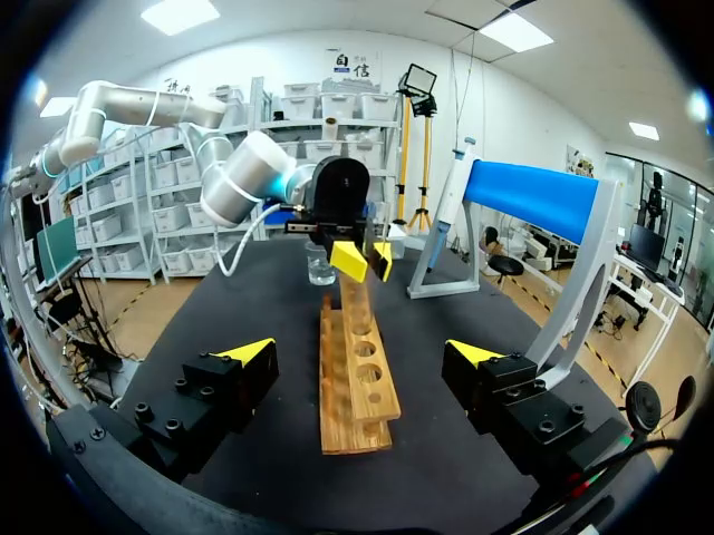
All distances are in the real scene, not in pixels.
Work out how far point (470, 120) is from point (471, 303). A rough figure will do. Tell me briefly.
About 271cm.

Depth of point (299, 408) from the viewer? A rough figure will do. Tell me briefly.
About 23cm from the camera.

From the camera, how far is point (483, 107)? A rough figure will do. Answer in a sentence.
It's 215cm away.

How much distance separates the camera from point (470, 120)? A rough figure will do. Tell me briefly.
221cm.

